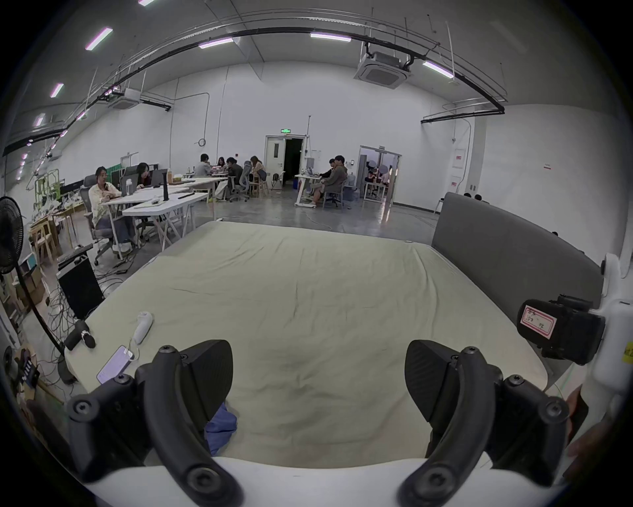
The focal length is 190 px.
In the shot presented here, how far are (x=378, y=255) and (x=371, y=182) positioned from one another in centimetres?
666.7

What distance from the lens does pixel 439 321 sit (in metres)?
0.644

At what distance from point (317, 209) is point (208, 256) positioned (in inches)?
152.29

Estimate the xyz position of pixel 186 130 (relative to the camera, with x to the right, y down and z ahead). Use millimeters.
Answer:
(-5408, -5103, 5428)

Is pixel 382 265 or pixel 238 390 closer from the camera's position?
pixel 238 390

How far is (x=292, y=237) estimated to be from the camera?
4.208 ft

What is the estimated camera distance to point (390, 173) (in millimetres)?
6752

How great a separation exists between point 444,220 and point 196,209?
4.625 m

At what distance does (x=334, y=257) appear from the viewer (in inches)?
42.37

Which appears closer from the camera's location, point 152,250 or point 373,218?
point 152,250

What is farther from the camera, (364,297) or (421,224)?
(421,224)

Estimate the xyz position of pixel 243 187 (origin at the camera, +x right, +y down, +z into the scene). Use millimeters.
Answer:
(-1894, -1712, 4396)

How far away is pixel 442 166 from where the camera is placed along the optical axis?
6.261 meters

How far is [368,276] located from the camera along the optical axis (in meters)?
0.922

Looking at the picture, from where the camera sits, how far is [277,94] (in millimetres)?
5177

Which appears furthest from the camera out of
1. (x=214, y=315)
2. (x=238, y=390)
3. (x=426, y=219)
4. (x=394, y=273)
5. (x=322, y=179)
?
(x=426, y=219)

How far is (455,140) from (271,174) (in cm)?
781.7

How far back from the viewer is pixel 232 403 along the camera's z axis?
0.324 metres

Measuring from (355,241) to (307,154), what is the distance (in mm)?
6121

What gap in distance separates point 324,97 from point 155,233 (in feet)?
22.372

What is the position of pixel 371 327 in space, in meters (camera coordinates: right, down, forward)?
(0.191, 0.260, 0.611)

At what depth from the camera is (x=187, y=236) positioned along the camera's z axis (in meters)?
1.118

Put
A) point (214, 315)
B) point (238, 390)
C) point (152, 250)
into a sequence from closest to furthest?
point (238, 390)
point (214, 315)
point (152, 250)
